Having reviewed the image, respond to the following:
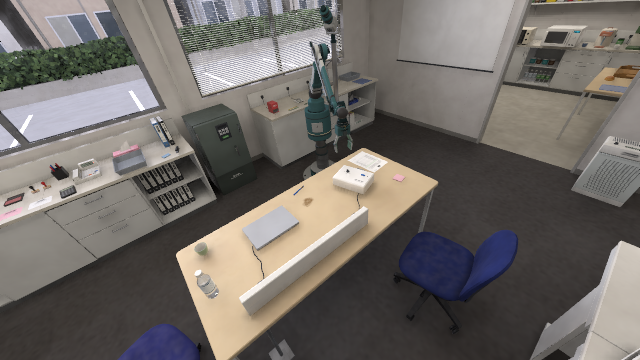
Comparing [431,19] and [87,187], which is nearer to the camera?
[87,187]

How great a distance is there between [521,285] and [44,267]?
406.4 centimetres

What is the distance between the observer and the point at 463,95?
340.1cm

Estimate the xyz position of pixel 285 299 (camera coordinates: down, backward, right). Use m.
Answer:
(0.627, -1.249, -0.181)

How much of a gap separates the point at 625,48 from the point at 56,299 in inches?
322.57

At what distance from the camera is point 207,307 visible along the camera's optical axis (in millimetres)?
1254

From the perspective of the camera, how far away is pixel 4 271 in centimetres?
196.7

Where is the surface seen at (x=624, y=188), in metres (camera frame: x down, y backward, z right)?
(0.082, -2.301, 2.940)

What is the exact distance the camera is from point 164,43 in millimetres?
2455

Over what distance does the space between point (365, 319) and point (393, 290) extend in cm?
33.4

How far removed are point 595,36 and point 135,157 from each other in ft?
24.854

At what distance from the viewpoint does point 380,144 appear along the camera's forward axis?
3779mm

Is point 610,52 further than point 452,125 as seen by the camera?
Yes

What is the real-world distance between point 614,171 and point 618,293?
6.327 ft

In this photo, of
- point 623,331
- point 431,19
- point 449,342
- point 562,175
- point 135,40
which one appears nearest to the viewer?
point 623,331

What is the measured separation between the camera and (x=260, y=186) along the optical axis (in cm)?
320.9

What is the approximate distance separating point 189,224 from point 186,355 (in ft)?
5.603

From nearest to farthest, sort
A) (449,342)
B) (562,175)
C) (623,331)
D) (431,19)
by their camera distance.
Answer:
(623,331)
(449,342)
(562,175)
(431,19)

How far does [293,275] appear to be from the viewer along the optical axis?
1.288 metres

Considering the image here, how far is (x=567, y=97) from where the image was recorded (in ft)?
14.745

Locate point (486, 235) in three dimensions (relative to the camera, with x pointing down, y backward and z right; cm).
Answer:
(53.1, -228.1, 159.4)

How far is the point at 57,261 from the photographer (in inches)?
85.41

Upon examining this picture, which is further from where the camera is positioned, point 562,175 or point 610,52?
point 610,52
